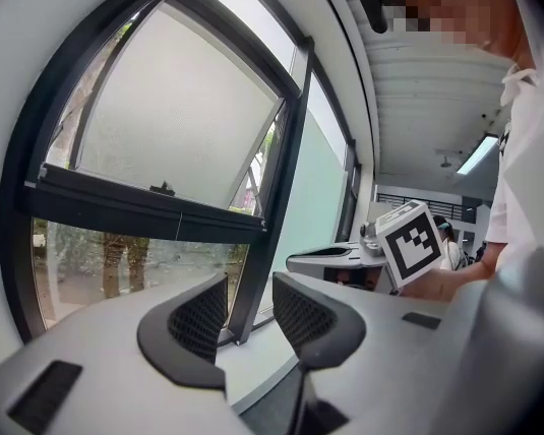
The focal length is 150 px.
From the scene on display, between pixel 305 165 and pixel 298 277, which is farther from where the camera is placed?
pixel 305 165

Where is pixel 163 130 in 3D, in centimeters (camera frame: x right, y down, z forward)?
(-44.6, -35.8, 47.8)

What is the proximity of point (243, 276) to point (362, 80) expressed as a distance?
2.045 meters

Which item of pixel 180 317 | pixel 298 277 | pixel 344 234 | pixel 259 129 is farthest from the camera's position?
pixel 344 234

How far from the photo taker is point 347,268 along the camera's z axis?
0.176 metres

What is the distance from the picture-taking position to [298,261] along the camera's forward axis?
205mm

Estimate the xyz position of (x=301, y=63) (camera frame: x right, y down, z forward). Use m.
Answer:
(0.238, -1.019, 0.741)

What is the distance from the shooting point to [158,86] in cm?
36.8

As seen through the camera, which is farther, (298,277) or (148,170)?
(148,170)

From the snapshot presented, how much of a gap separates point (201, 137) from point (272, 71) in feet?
1.573

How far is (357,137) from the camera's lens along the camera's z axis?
206.6 centimetres

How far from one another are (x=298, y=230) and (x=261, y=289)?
61.8 centimetres

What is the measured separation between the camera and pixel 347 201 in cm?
219.8

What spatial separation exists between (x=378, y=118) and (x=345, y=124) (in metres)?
0.565

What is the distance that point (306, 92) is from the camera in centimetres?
75.5

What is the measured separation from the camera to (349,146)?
2.167 metres

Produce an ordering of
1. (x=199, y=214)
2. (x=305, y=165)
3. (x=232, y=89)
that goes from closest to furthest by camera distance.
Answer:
(x=199, y=214)
(x=232, y=89)
(x=305, y=165)

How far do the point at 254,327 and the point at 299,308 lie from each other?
1.035 metres

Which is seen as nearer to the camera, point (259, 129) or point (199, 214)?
point (199, 214)

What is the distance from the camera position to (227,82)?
0.549 meters

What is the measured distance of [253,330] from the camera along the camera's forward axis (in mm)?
892

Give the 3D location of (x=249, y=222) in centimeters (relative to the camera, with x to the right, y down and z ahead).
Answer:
(-9.5, 2.0, 64.9)

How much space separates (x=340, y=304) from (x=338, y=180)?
2107mm
